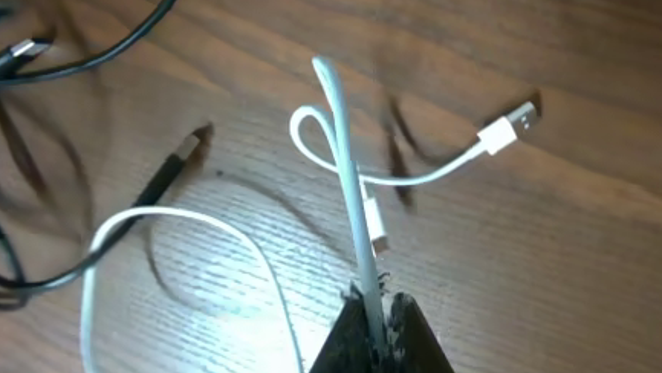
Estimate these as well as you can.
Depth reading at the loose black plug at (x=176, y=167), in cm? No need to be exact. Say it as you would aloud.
twenty-five centimetres
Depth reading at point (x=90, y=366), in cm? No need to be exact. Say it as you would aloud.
twenty-eight centimetres
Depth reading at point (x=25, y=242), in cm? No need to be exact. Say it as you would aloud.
twenty-eight centimetres
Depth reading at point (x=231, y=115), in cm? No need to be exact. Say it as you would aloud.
twenty-four centimetres
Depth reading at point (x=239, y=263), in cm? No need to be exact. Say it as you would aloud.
twenty-five centimetres
